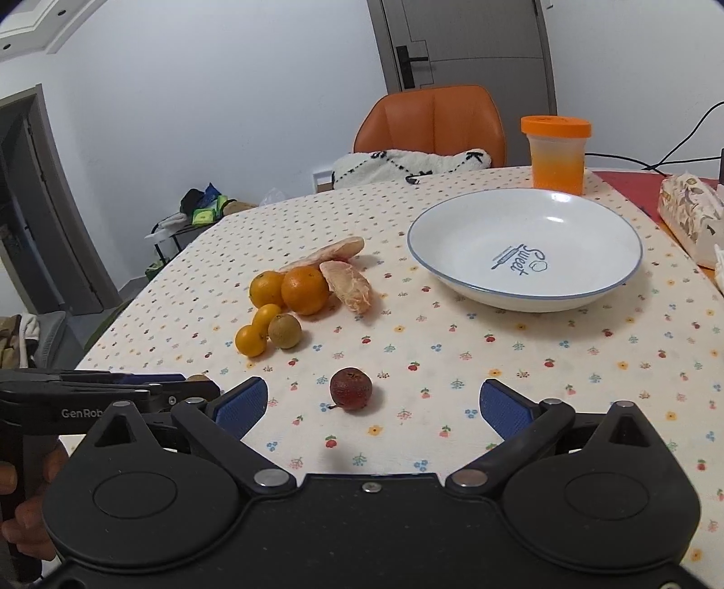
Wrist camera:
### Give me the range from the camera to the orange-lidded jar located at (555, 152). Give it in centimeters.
Depth: 35.8 centimeters.

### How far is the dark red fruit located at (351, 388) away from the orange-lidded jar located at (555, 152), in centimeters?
It's about 38.3 centimeters.

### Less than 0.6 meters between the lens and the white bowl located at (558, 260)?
Yes

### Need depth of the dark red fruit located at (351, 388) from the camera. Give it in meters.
0.185 meters from the camera.

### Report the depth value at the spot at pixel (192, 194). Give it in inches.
That's 68.3 inches.

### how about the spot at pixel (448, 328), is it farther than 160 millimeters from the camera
Yes

